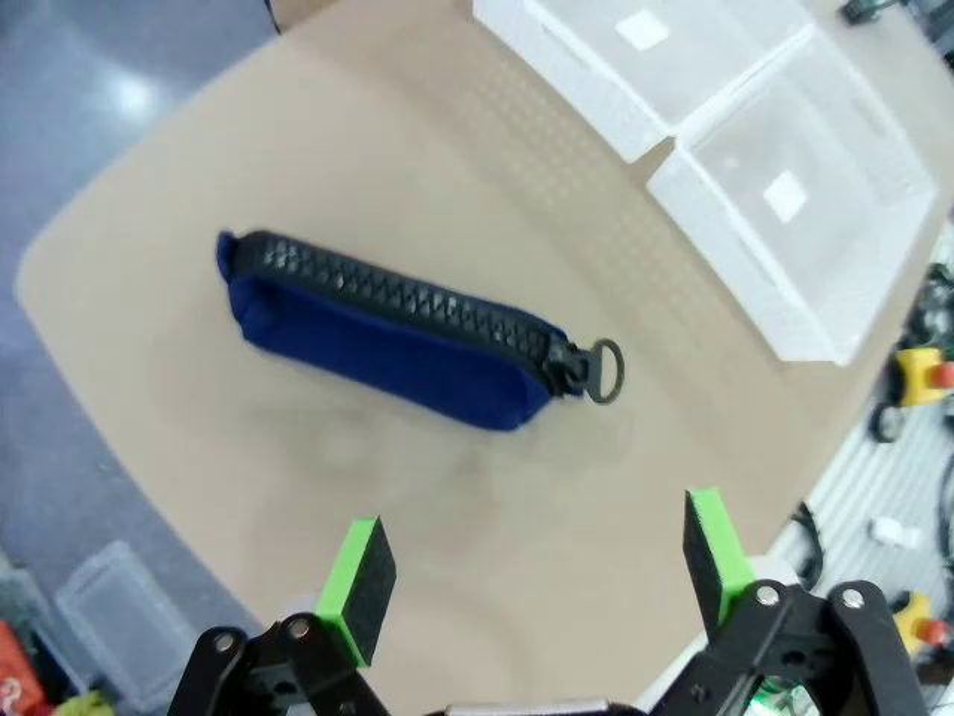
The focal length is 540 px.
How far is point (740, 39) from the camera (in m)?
0.45
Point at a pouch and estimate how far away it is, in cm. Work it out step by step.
Location: (425, 361)
Edges: (226, 283), (608, 402)
Apparent span = √((608 − 226)² + (402 − 283)²) = 400 px
Actual span ≈ 23.6 cm
Depth = focal length × actual span ÷ apparent span = 540 × 23.6 ÷ 400 = 31.9 cm
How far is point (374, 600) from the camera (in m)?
0.12
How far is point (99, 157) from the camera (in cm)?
117.9
